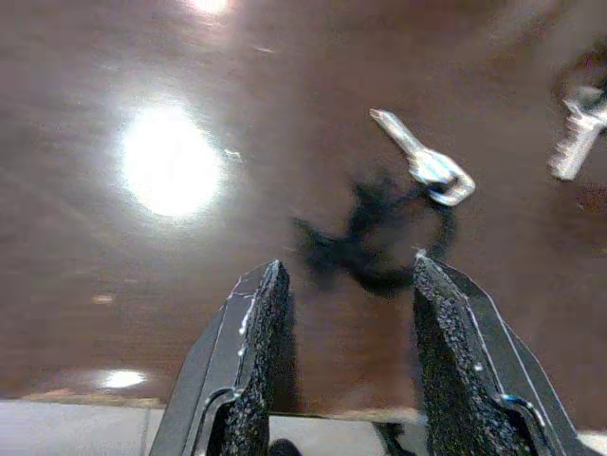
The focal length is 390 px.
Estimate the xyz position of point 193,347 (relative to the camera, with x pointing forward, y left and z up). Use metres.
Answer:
(0.075, 0.022, -0.024)

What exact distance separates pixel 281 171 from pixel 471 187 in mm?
70

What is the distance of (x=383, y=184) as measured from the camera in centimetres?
13.6

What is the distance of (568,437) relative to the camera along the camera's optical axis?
5.8cm

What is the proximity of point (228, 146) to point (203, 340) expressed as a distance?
0.261 ft

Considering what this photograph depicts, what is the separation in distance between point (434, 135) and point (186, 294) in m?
0.107

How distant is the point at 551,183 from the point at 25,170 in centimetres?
18.6

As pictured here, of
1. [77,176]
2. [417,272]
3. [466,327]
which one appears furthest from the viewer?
[77,176]

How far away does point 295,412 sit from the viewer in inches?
4.24

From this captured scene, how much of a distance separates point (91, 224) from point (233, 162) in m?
0.049

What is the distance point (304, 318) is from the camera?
0.383ft

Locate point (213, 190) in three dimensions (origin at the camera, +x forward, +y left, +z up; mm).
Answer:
(129, 32, 12)

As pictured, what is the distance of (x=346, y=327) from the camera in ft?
0.382

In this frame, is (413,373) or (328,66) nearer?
(413,373)

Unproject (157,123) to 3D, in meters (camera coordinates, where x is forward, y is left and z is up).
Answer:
(0.136, 0.053, 0.037)

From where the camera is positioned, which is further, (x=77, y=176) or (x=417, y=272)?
(x=77, y=176)

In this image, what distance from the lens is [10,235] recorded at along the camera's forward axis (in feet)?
0.377

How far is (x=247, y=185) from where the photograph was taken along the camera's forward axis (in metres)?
0.131

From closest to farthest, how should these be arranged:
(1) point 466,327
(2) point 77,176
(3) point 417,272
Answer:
1. (1) point 466,327
2. (3) point 417,272
3. (2) point 77,176

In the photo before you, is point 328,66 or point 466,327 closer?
point 466,327

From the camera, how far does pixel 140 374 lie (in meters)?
0.106

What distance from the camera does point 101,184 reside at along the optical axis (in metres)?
0.125
